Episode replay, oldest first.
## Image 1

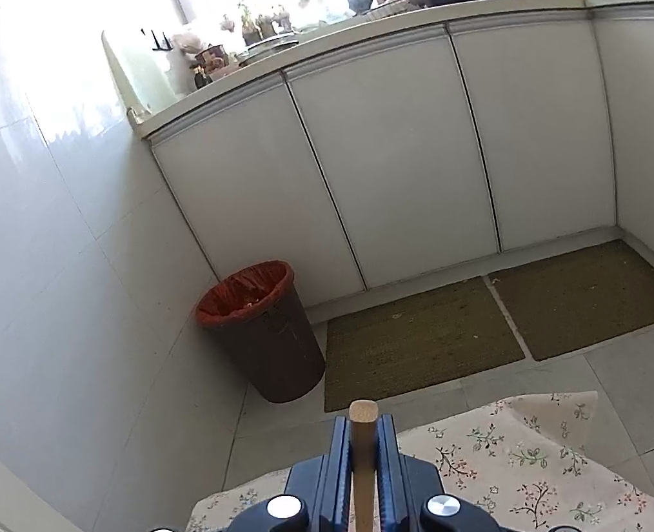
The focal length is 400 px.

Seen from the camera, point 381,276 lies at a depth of 112.3 centimetres.
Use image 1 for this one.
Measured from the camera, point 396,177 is 97.8 centimetres away.
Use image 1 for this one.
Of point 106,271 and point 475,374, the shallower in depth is point 106,271.
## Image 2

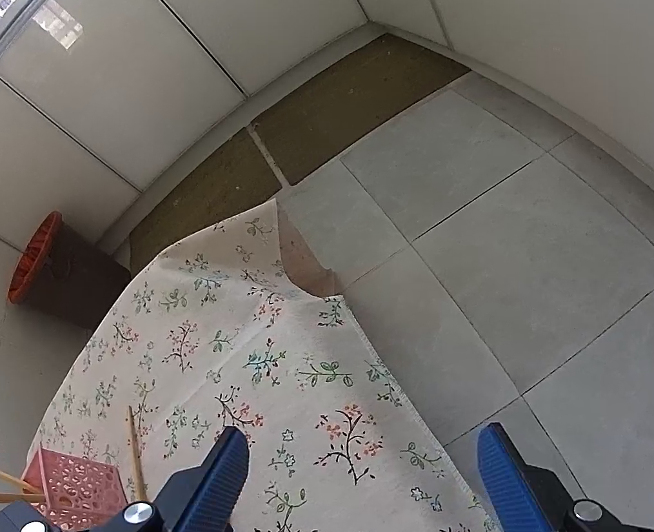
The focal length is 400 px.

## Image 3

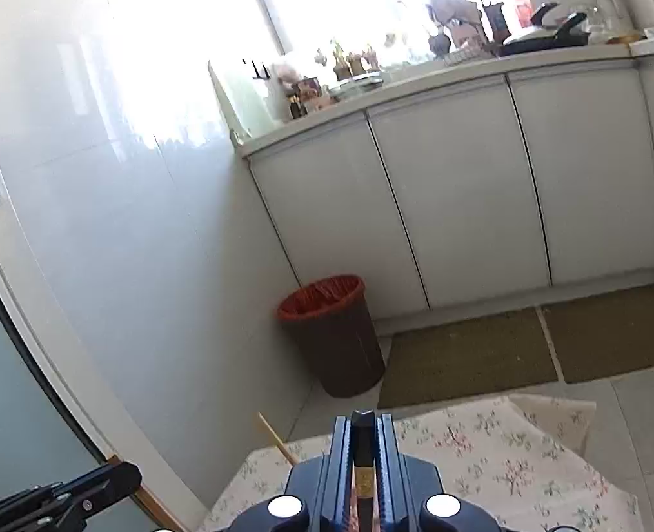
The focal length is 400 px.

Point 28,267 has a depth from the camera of 42.1 centimetres.
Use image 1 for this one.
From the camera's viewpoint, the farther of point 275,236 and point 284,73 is point 275,236.
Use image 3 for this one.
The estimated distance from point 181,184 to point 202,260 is 19.6 centimetres.
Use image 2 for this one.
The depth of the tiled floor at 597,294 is 44.0 centimetres.
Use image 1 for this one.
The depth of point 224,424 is 92.2 centimetres.
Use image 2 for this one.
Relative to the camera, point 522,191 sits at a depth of 57.4 centimetres.
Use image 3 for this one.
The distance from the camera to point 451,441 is 49.1 centimetres.
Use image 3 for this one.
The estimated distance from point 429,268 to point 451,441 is 74.8 centimetres.
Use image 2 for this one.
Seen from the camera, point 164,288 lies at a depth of 42.1 centimetres.
